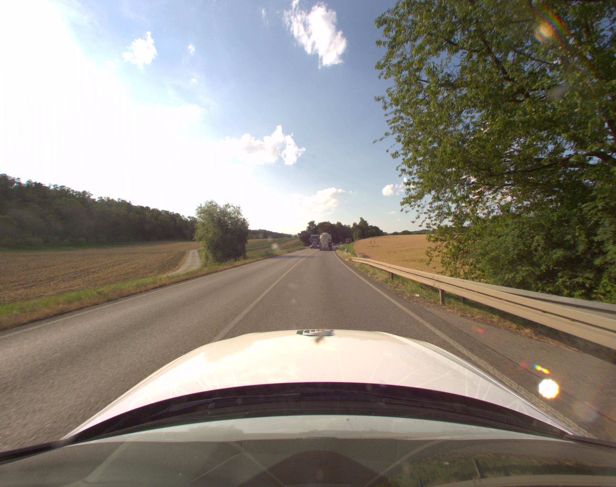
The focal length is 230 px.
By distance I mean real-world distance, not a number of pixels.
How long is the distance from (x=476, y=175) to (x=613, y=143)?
4841mm

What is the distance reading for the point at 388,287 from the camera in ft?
26.6

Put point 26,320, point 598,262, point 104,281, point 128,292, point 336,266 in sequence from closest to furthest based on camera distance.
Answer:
1. point 26,320
2. point 598,262
3. point 128,292
4. point 336,266
5. point 104,281

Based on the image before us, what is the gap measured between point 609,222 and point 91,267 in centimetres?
5762

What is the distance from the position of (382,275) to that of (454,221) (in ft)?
16.4

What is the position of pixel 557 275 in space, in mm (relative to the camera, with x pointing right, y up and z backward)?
(6040, -802, -5688)

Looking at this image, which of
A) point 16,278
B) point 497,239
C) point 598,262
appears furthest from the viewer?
point 16,278

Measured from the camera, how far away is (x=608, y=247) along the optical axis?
15.5ft

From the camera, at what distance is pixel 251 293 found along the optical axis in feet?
23.6

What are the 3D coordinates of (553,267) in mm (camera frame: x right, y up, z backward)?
(5960, -627, -5688)

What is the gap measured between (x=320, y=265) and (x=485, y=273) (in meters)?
10.3

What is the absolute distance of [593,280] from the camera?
5.70m

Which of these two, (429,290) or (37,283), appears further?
(37,283)

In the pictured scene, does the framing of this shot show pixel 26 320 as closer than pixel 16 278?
Yes

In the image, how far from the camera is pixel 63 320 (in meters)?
4.78

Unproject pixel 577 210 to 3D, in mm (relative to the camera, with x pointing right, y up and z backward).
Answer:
(6377, 748, -5539)

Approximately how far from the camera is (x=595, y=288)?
5327 mm

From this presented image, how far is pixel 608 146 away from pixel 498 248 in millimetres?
3023

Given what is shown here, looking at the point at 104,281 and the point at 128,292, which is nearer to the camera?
the point at 128,292

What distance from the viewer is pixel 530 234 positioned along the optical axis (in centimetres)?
580

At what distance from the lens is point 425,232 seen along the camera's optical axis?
41.8ft

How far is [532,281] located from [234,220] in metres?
31.6

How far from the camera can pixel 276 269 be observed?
14376 millimetres
